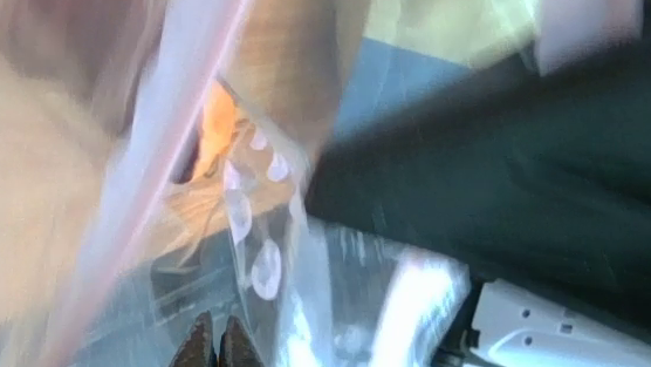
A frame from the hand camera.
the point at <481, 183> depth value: 13.4 centimetres
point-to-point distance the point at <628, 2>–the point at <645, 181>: 2.9 centimetres
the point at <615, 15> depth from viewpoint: 12.9 centimetres
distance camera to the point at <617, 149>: 12.9 centimetres
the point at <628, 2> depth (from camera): 12.8 centimetres
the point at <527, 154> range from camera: 13.0 centimetres
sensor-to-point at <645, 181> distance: 13.3 centimetres
